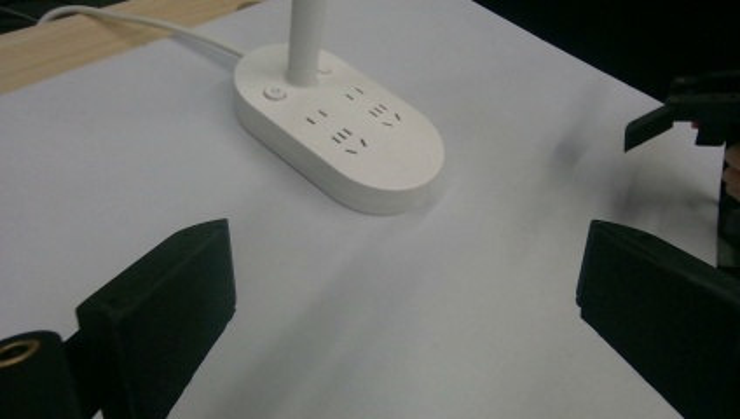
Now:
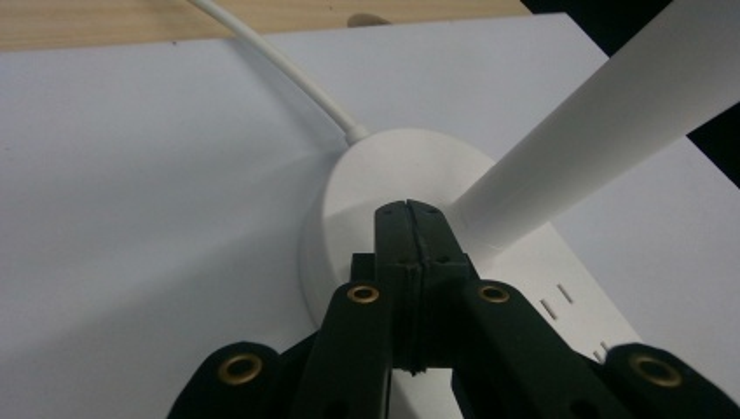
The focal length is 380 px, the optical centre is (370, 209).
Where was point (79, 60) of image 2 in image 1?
[107, 63]
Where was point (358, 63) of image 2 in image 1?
[245, 28]
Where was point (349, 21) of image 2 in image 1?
[238, 8]
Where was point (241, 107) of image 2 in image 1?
[189, 64]
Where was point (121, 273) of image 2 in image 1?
[163, 132]
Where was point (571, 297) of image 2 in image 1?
[362, 91]
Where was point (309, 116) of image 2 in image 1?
[225, 59]
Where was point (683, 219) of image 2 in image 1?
[479, 58]
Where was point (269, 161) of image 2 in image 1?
[211, 83]
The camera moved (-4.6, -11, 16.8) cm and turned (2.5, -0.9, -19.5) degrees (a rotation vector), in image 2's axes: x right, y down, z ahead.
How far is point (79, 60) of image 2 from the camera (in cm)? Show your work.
Same point in image 1: (107, 63)
Lens distortion: small
Corrected for the turn = (107, 63) rotated by (-2.5, 0.9, 19.5) degrees = (180, 7)
Disparity in x = 180 - 79 = 101 px
Pixels from centre = 180 - 370 = -190 px
Depth = (focal length * move right - pixels from centre * move ahead) / disparity = (380 * (-4.6) - (-190) * 16.8) / 101 = (-1748 - (-3192)) / 101 = 1444 / 101 = 14.3 cm
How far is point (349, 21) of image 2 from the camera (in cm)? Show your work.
Same point in image 1: (238, 8)
Lens distortion: small
Corrected for the turn = (238, 8) rotated by (-2.5, 0.9, 19.5) degrees = (317, -1)
Disparity in x = 317 - 349 = -32 px
Pixels from centre = 317 - 370 = -53 px
Depth = (focal length * move right - pixels from centre * move ahead) / disparity = (380 * (-4.6) - (-53) * 16.8) / (-32) = (-1748 - (-890.4)) / (-32) = -857.6 / (-32) = 26.8 cm
